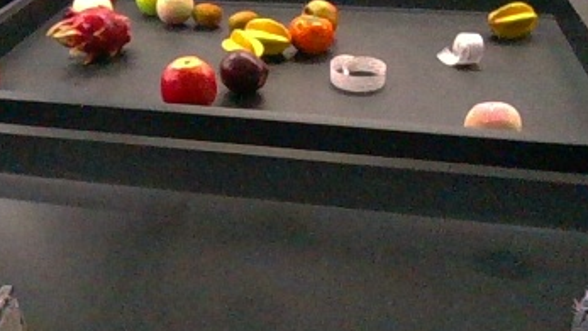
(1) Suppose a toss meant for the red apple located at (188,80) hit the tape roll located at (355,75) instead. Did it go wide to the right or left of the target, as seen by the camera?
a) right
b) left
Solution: a
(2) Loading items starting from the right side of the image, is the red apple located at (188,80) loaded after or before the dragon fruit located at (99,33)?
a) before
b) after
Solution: a
